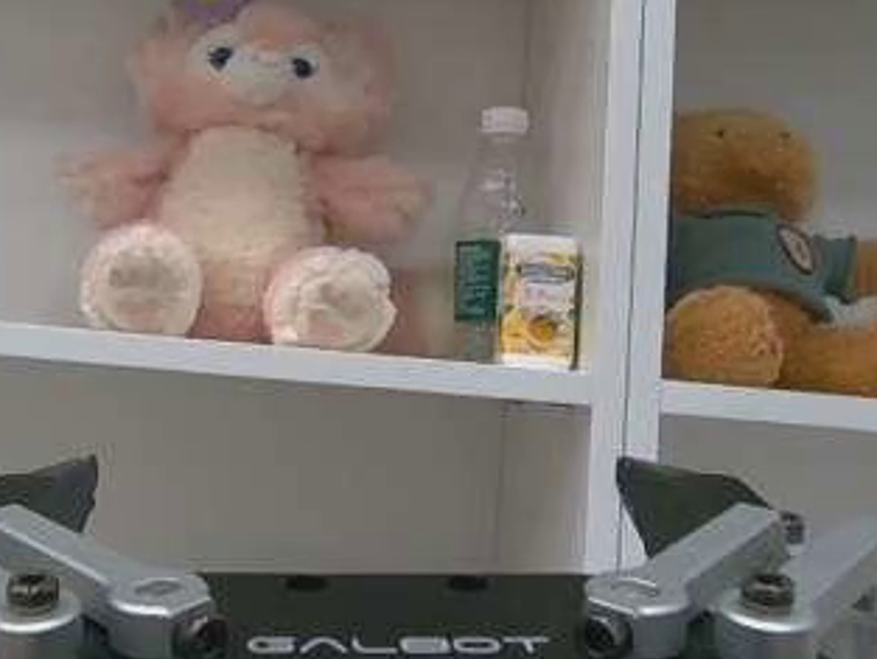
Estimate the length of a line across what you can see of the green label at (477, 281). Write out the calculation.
True span: about 5.4 cm
Edge pixels: (477, 239), (477, 321)
Span in pixels = 321 - 239 = 82 px
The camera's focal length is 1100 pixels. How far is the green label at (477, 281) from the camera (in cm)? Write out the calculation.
Distance = focal length * true span / span in pixels = 1100 * 5.4 / 82 = 72.4 cm
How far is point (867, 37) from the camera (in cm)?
89.0
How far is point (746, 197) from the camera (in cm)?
77.0
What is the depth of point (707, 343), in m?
0.63
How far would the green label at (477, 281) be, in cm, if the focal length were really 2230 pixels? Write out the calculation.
Distance = focal length * true span / span in pixels = 2230 * 5.4 / 82 = 146.9 cm
